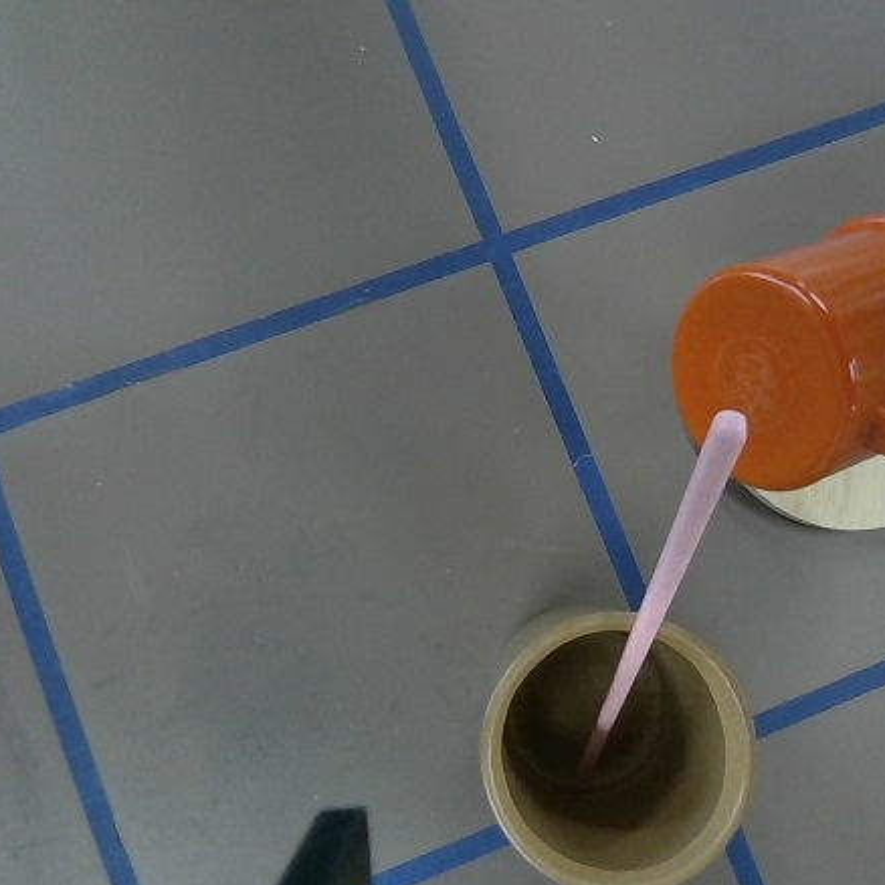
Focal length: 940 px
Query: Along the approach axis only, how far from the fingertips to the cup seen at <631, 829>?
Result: 15.4 centimetres.
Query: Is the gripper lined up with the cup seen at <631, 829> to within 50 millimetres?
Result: Nope.
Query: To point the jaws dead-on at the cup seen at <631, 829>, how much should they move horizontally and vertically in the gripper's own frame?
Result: Right 0.5 centimetres, down 7.8 centimetres.
